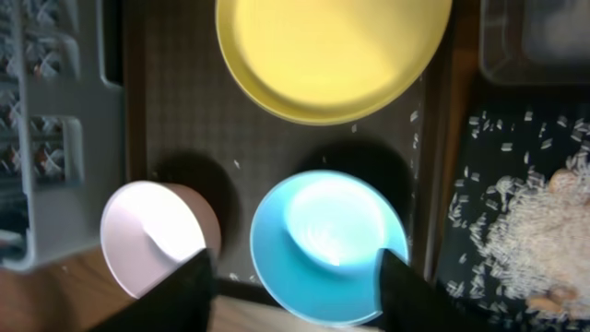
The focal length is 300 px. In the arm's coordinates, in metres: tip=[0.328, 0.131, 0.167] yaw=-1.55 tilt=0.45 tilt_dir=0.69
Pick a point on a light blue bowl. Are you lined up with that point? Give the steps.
Light blue bowl: at (314, 250)
Spot straight below the gripper: (349, 192)
Error right in the picture ~ -0.031 m
Error up in the picture ~ -0.057 m
Picture right, in the arm's axes = (cos(yaw), sin(yaw)) = (cos(-1.55), sin(-1.55)) = (0.021, -1.000)
Picture up, in the arm's axes = (-sin(yaw), cos(yaw)) = (1.000, 0.021)
Move = error right * picture right + error up * picture up = -0.031 * (0.021, -1.000) + (-0.057) * (1.000, 0.021) = (-0.058, 0.030) m
New position = tip + move = (0.328, 0.131) + (-0.058, 0.030) = (0.270, 0.161) m
Length of the move = sqrt((-0.058)**2 + 0.030**2) = 0.065 m
Lined up (within 0.02 m)? 0.065 >= 0.02, so no
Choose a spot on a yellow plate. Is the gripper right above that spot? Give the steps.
Yellow plate: at (326, 56)
Spot straight below the gripper: (349, 192)
Error right in the picture ~ -0.023 m
Error up in the picture ~ 0.114 m
Picture right, in the arm's axes = (cos(yaw), sin(yaw)) = (cos(-1.55), sin(-1.55)) = (0.021, -1.000)
Picture up, in the arm's axes = (-sin(yaw), cos(yaw)) = (1.000, 0.021)
Move = error right * picture right + error up * picture up = -0.023 * (0.021, -1.000) + 0.114 * (1.000, 0.021) = (0.114, 0.025) m
New position = tip + move = (0.328, 0.131) + (0.114, 0.025) = (0.442, 0.156) m
Length of the move = sqrt(0.114**2 + 0.025**2) = 0.117 m
Lined up (within 0.02 m)? 0.117 >= 0.02, so no
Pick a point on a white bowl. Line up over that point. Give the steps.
White bowl: at (159, 224)
Spot straight below the gripper: (349, 192)
Error right in the picture ~ -0.204 m
Error up in the picture ~ -0.049 m
Picture right, in the arm's axes = (cos(yaw), sin(yaw)) = (cos(-1.55), sin(-1.55)) = (0.021, -1.000)
Picture up, in the arm's axes = (-sin(yaw), cos(yaw)) = (1.000, 0.021)
Move = error right * picture right + error up * picture up = -0.204 * (0.021, -1.000) + (-0.049) * (1.000, 0.021) = (-0.053, 0.203) m
New position = tip + move = (0.328, 0.131) + (-0.053, 0.203) = (0.275, 0.334) m
Length of the move = sqrt((-0.053)**2 + 0.203**2) = 0.210 m
Lined up before moving (within 0.02 m)? 0.210 >= 0.02, so no
